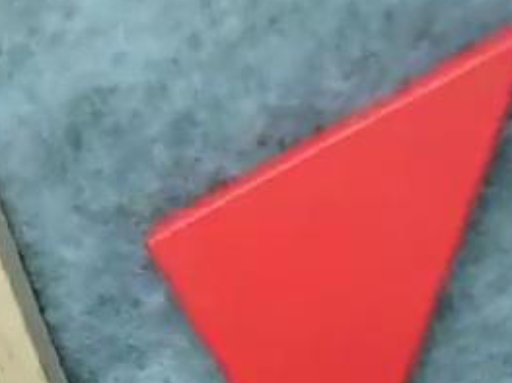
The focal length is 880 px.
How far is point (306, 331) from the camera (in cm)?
15.0
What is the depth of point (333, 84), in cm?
14.7
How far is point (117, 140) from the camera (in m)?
0.156
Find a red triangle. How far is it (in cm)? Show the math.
Location: (308, 271)
Edges: (205, 198), (441, 286)
Size in pixels = √((441 − 205)² + (286 − 198)²) = 252 px
Real size ≈ 4.1 cm
Depth = focal length × real size / size in pixels = 880 × 4.1 / 252 = 14.3 cm
